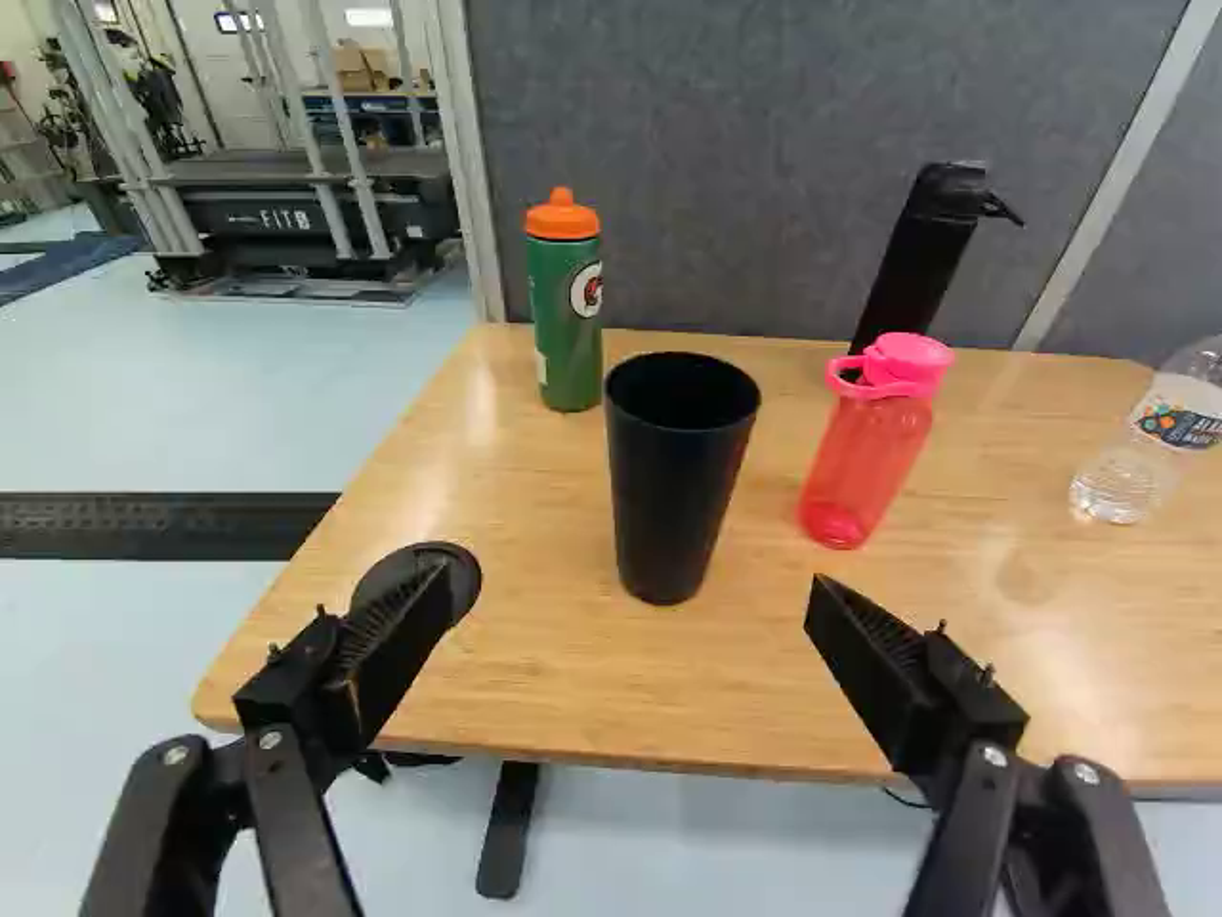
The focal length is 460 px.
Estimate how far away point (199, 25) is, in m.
4.400
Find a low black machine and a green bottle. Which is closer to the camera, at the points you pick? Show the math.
Low black machine: pixel (289, 258), depth ≈ 246.4 cm
Green bottle: pixel (568, 344), depth ≈ 47.7 cm
Compare the depths: 47.7 < 246.4
Closer to the camera: green bottle
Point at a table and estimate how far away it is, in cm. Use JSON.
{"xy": [518, 669], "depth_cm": 30.3}
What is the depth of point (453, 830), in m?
0.793
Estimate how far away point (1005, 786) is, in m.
0.097
